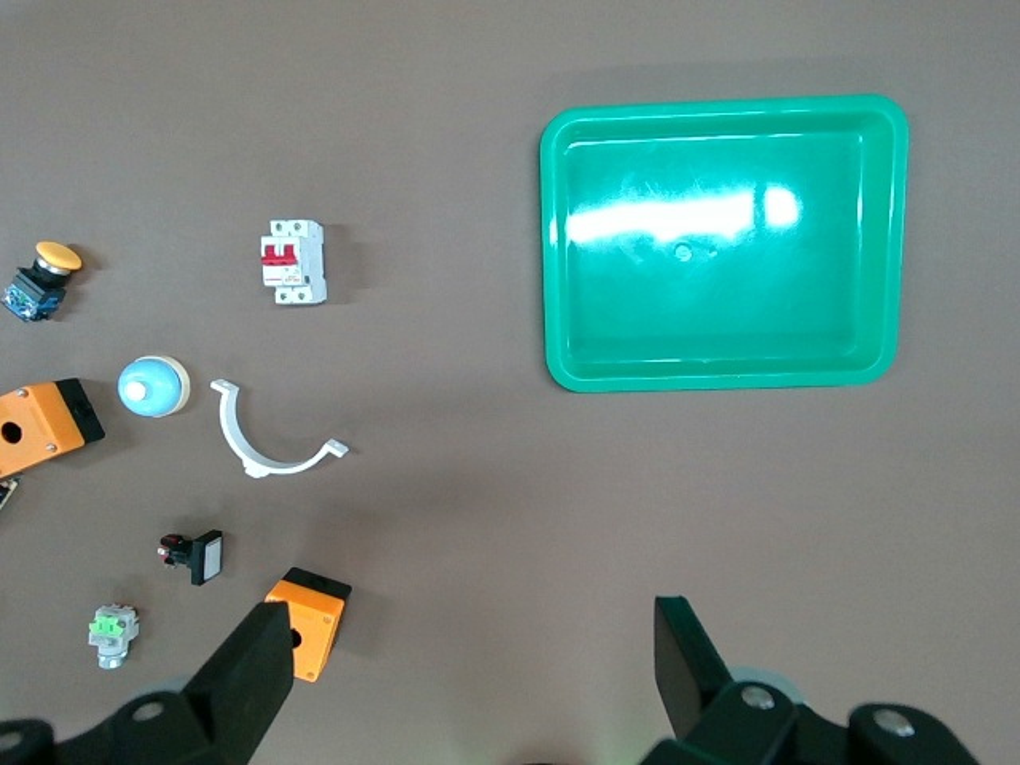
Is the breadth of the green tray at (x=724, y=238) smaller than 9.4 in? No.
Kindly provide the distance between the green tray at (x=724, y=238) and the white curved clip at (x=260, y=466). Somewhere around 51.9 cm.
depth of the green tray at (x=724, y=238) The green tray at (x=724, y=238) sits about 59.7 cm away.
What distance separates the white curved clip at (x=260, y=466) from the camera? Estimated at 63.5 cm.
